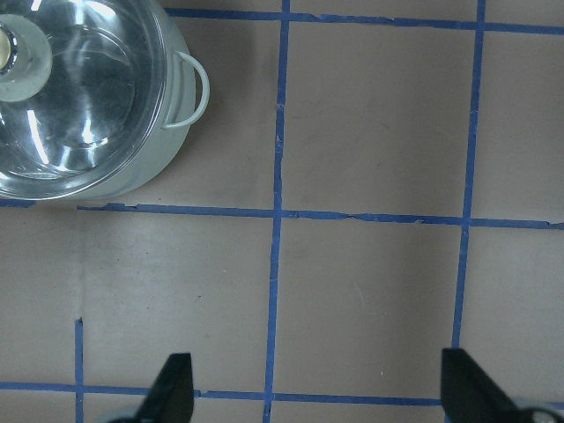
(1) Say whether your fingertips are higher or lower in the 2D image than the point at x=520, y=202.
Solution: lower
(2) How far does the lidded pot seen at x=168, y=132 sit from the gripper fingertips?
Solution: ~0.297 m
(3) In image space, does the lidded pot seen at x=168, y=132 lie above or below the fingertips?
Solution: above
